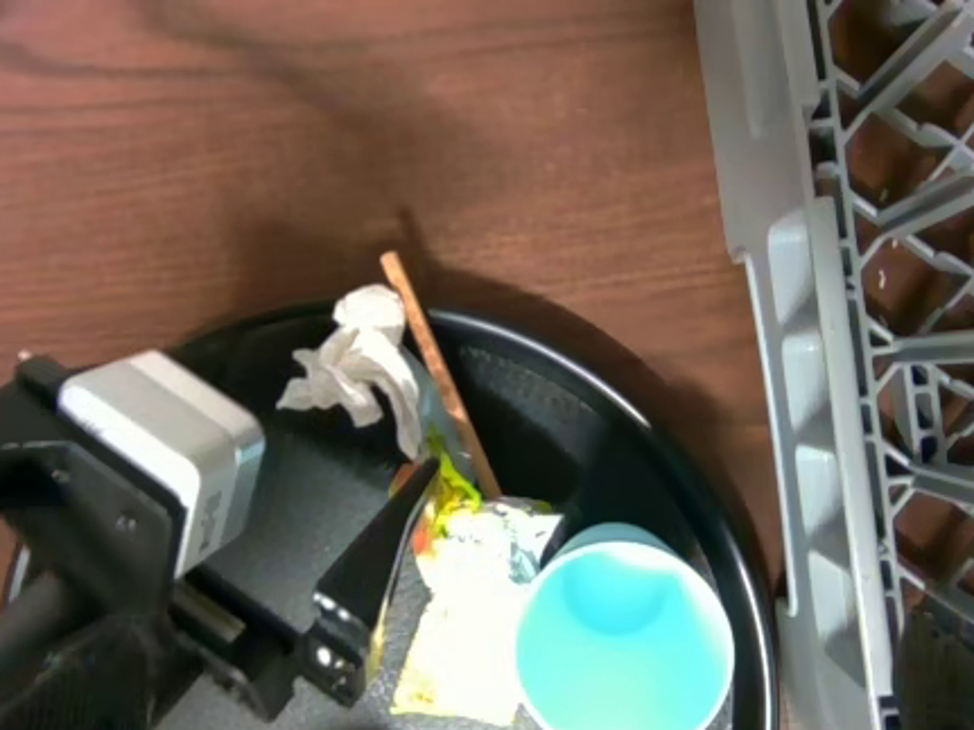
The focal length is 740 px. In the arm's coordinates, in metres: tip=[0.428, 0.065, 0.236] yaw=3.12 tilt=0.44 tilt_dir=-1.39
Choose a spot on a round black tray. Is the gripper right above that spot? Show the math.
Round black tray: at (581, 455)
Going straight down, the gripper lands at: (574, 481)
Offset right in the image ≈ 0.004 m
Offset up in the image ≈ 0.012 m
Image right, in the arm's axes = (cos(yaw), sin(yaw)) = (cos(3.12), sin(3.12)) = (-1.000, 0.022)
Image up, in the arm's axes = (-sin(yaw), cos(yaw)) = (-0.022, -1.000)
Move = offset right × image right + offset up × image up = 0.004 × (-1.000, 0.022) + 0.012 × (-0.022, -1.000) = (-0.004, -0.012) m
Goal = tip + move = (0.428, 0.065) + (-0.004, -0.012) = (0.424, 0.053) m
Length of the move = √((-0.004)² + (-0.012)²) = 0.013 m
Lined up (within 0.02 m)? 0.013 < 0.02, so yes
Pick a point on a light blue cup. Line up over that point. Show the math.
Light blue cup: at (627, 642)
Going straight down, the gripper lands at: (574, 481)
Offset right in the image ≈ 0.023 m
Offset up in the image ≈ -0.068 m
Image right, in the arm's axes = (cos(yaw), sin(yaw)) = (cos(3.12), sin(3.12)) = (-1.000, 0.022)
Image up, in the arm's axes = (-sin(yaw), cos(yaw)) = (-0.022, -1.000)
Move = offset right × image right + offset up × image up = 0.023 × (-1.000, 0.022) + (-0.068) × (-0.022, -1.000) = (-0.022, 0.069) m
Goal = tip + move = (0.428, 0.065) + (-0.022, 0.069) = (0.406, 0.134) m
Length of the move = √((-0.022)² + 0.069²) = 0.072 m
Lined up already (within 0.02 m)? 0.072 ≥ 0.02, so no
